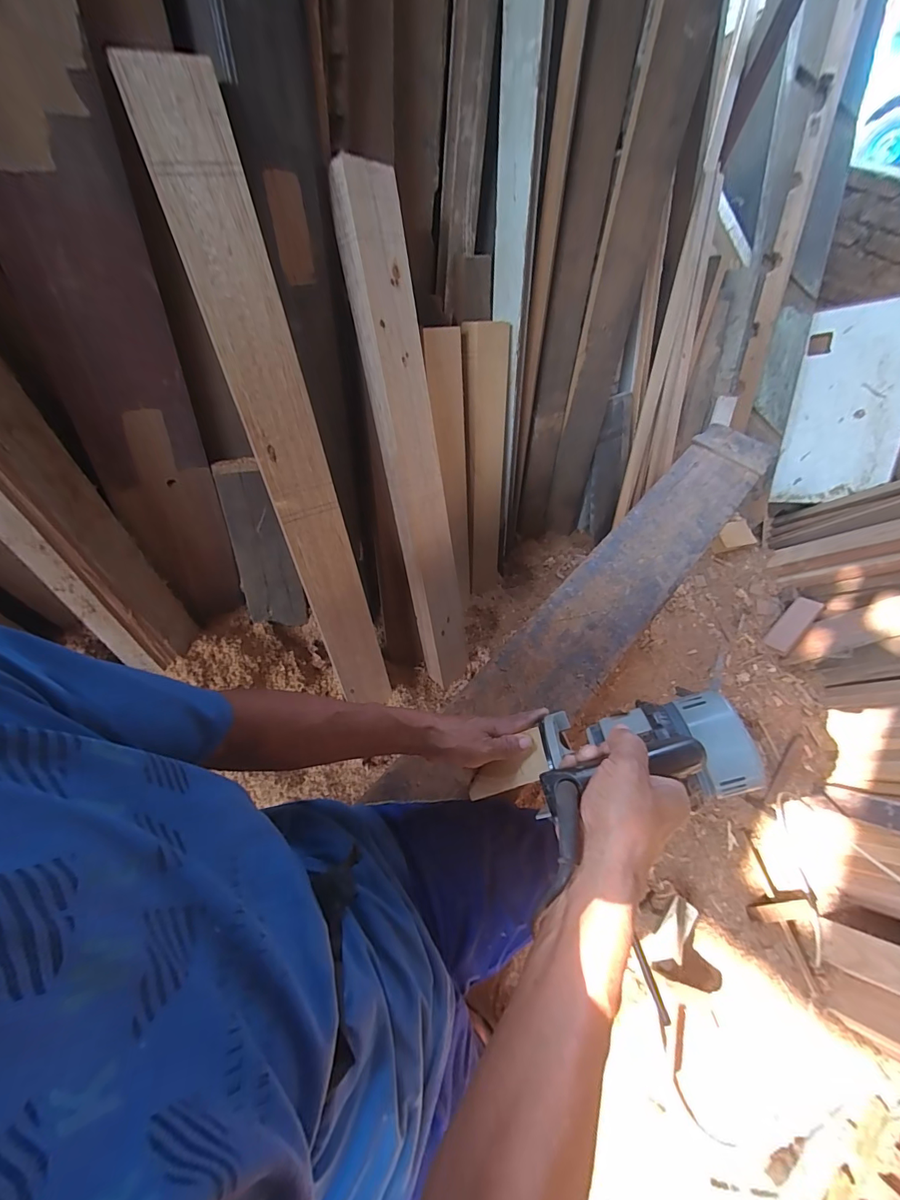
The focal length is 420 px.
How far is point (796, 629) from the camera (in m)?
1.455
